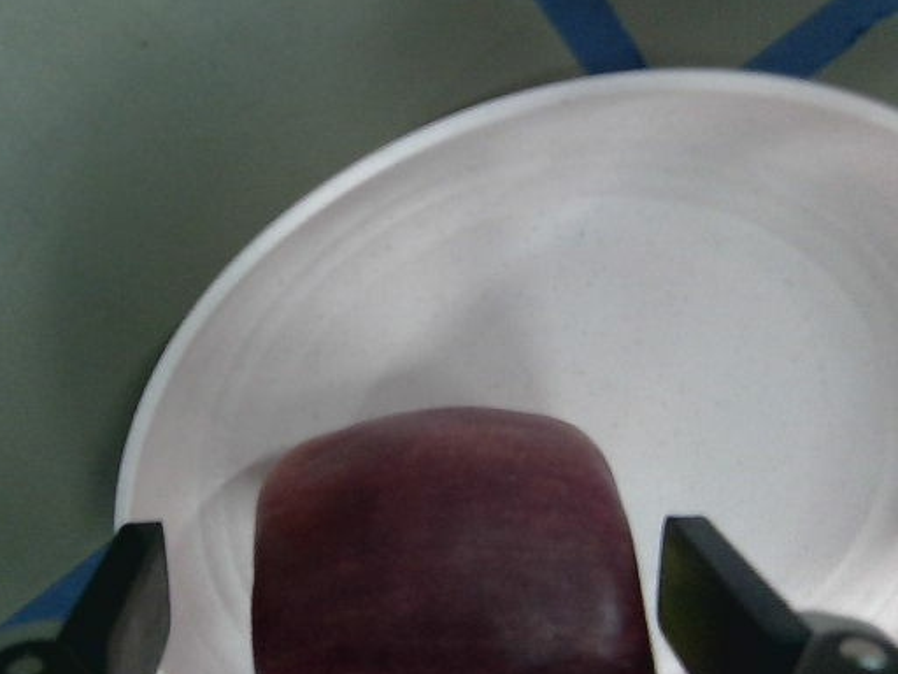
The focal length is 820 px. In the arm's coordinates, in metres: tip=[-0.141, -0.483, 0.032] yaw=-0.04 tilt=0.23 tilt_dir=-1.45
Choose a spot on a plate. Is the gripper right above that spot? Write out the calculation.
Plate: at (649, 257)
Going straight down, the gripper lands at: (410, 542)
Offset right in the picture ≈ 0.049 m
Offset up in the picture ≈ 0.048 m
Picture right, in the arm's axes = (cos(yaw), sin(yaw)) = (cos(-0.04), sin(-0.04)) = (0.999, -0.040)
Picture up, in the arm's axes = (-sin(yaw), cos(yaw)) = (0.040, 0.999)
Move = offset right * picture right + offset up * picture up = 0.049 * (0.999, -0.040) + 0.048 * (0.040, 0.999) = (0.051, 0.046) m
New position = tip + move = (-0.141, -0.483) + (0.051, 0.046) = (-0.090, -0.437) m
Length of the move = sqrt(0.051^2 + 0.046^2) = 0.069 m
Lined up (within 0.02 m)? 0.069 >= 0.02, so no
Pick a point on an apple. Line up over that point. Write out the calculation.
Apple: at (448, 609)
Going straight down, the gripper lands at: (410, 542)
Offset right in the picture ≈ 0.001 m
Offset up in the picture ≈ 0.019 m, ignoring height (the point only appears below the landing spot because of the viewpoint)
Picture right, in the arm's axes = (cos(yaw), sin(yaw)) = (cos(-0.04), sin(-0.04)) = (0.999, -0.040)
Picture up, in the arm's axes = (-sin(yaw), cos(yaw)) = (0.040, 0.999)
Move = offset right * picture right + offset up * picture up = 0.001 * (0.999, -0.040) + 0.019 * (0.040, 0.999) = (0.002, 0.019) m
New position = tip + move = (-0.141, -0.483) + (0.002, 0.019) = (-0.139, -0.464) m
Length of the move = sqrt(0.002^2 + 0.019^2) = 0.019 m
Lined up already (within 0.02 m)? 0.019 < 0.02, so yes
